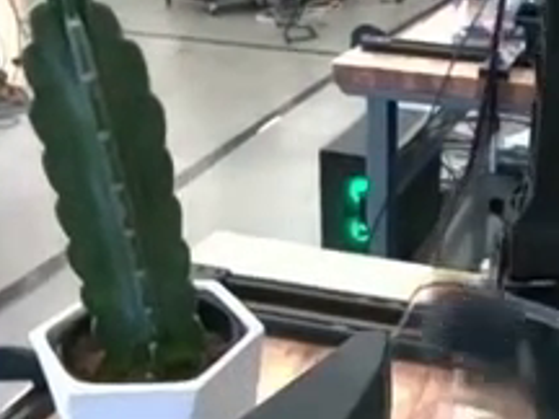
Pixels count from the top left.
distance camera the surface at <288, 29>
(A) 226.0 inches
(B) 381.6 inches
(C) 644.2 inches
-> A
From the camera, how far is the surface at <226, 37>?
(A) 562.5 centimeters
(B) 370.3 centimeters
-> A
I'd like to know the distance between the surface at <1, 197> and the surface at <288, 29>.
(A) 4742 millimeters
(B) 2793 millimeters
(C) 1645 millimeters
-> B
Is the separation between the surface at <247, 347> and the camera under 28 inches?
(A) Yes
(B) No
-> A
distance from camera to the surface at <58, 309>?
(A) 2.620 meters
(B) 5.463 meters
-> A
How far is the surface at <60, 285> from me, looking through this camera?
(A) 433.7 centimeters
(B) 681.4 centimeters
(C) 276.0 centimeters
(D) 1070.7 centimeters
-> C
